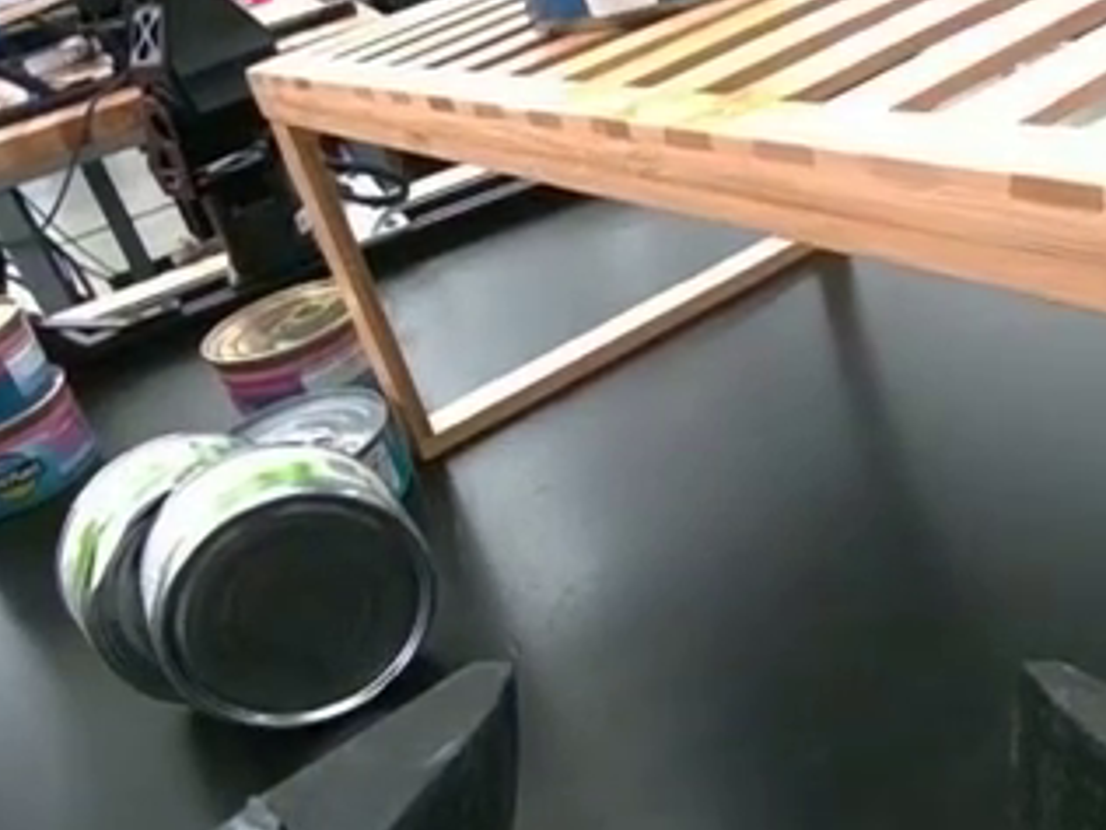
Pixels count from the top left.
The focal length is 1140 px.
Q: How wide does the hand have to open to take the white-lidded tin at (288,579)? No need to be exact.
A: 8 cm, roughly.
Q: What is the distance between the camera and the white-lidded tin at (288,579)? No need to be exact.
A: I'd say 34 cm.
